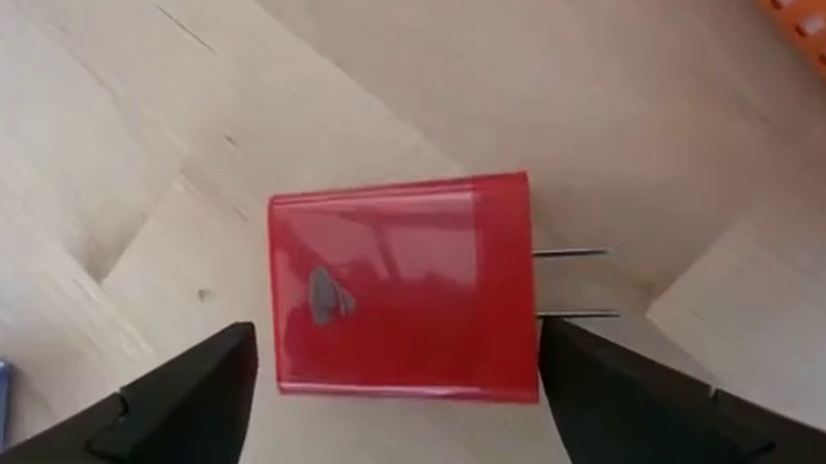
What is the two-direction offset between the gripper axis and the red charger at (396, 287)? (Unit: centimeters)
0.2 left and 1.2 up
